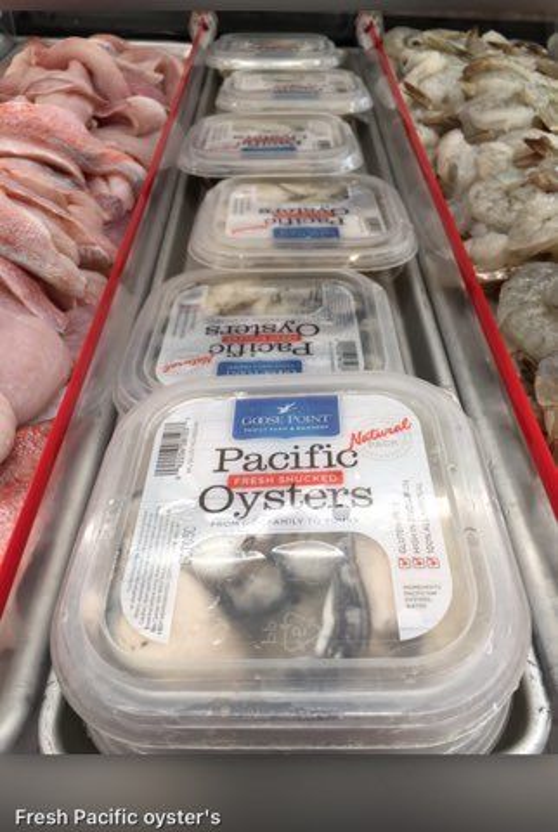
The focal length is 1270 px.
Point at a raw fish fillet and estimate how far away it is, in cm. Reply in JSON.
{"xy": [90, 61], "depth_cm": 134.2}
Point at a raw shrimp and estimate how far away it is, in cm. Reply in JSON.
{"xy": [494, 117], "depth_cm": 120.0}
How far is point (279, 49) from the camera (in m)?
1.582
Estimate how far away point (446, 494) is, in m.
0.739
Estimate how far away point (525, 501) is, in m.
0.780
